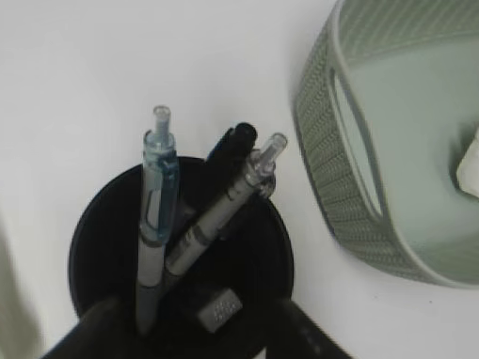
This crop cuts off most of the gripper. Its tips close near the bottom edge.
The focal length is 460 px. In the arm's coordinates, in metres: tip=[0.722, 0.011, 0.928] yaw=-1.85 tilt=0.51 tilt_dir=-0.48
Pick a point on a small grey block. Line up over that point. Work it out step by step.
Small grey block: pixel (218, 309)
Where the gripper would land: (170, 313)
Offset right in the image ≈ 0.018 m
Offset up in the image ≈ 0.003 m
Image right, in the arm's axes = (cos(yaw), sin(yaw)) = (cos(-1.85), sin(-1.85)) = (-0.276, -0.961)
Image up, in the arm's axes = (-sin(yaw), cos(yaw)) = (0.961, -0.276)
Move = offset right × image right + offset up × image up = 0.018 × (-0.276, -0.961) + 0.003 × (0.961, -0.276) = (-0.002, -0.018) m
Goal = tip + move = (0.722, 0.011) + (-0.002, -0.018) = (0.720, -0.007) m
Distance to move = √((-0.002)² + (-0.018)²) = 0.018 m
Lined up before moving (within 0.02 m)? 0.018 < 0.02, so yes
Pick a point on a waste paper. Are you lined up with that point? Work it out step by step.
Waste paper: pixel (474, 162)
Where the gripper would land: (170, 313)
Offset right in the image ≈ 0.185 m
Offset up in the image ≈ 0.085 m
Image right, in the arm's axes = (cos(yaw), sin(yaw)) = (cos(-1.85), sin(-1.85)) = (-0.276, -0.961)
Image up, in the arm's axes = (-sin(yaw), cos(yaw)) = (0.961, -0.276)
Move = offset right × image right + offset up × image up = 0.185 × (-0.276, -0.961) + 0.085 × (0.961, -0.276) = (0.031, -0.201) m
Goal = tip + move = (0.722, 0.011) + (0.031, -0.201) = (0.753, -0.190) m
Distance to move = √(0.031² + (-0.201)²) = 0.203 m
Lined up (within 0.02 m)? 0.203 ≥ 0.02, so no
